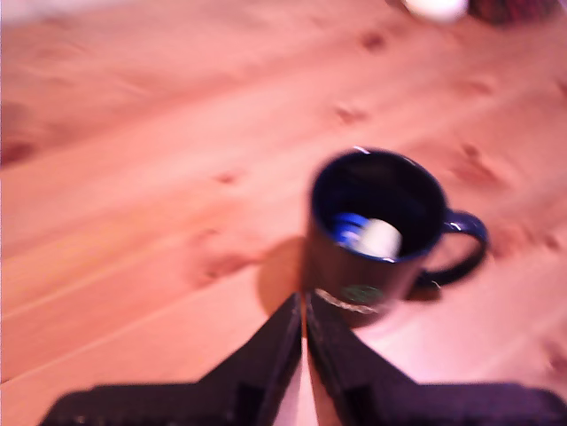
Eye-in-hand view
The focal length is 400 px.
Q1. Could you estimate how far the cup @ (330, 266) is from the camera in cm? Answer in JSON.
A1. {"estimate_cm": 23.0}

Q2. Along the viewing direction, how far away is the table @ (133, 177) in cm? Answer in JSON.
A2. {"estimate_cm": 35.1}

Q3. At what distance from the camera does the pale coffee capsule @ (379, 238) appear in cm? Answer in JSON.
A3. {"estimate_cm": 25.9}

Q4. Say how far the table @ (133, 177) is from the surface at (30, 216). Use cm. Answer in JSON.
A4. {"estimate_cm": 8.3}

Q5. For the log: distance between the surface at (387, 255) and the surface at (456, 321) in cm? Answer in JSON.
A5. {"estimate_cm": 8.9}

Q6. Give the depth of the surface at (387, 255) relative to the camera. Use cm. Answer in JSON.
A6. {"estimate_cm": 25.0}

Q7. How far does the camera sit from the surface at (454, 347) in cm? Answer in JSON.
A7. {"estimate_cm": 28.0}

